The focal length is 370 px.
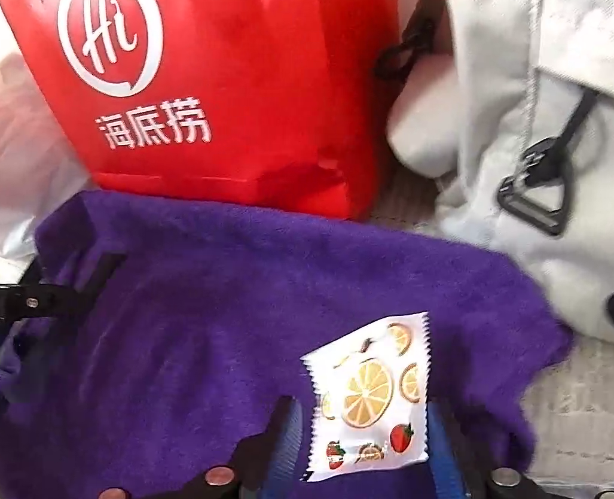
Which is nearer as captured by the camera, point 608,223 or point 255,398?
point 608,223

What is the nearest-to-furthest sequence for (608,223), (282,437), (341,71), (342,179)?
1. (282,437)
2. (608,223)
3. (341,71)
4. (342,179)

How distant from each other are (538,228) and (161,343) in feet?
0.663

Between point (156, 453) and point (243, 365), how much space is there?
0.216 feet

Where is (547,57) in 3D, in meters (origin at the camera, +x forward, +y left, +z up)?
(0.103, -0.084, 0.078)

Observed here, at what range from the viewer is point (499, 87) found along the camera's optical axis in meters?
0.126

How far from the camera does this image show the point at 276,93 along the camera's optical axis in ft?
0.503

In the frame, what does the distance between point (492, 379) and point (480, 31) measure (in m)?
0.138

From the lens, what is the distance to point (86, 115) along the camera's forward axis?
0.675ft

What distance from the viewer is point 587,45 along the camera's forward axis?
0.289 feet

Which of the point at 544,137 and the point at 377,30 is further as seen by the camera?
the point at 377,30

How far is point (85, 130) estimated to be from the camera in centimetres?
22.1

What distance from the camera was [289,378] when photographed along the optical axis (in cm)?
16.7

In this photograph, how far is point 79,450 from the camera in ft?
0.528

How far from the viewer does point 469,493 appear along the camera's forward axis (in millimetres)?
59

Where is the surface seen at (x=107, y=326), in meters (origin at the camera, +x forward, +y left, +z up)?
(0.215, 0.134, -0.045)

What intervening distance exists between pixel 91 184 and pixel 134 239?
85mm

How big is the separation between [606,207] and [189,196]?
0.741 ft

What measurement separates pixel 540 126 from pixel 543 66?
25mm

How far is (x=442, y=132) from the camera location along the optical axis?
0.521ft

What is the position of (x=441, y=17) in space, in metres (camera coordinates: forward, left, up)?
(0.154, -0.062, 0.124)

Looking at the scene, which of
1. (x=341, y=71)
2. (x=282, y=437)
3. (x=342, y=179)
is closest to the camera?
(x=282, y=437)
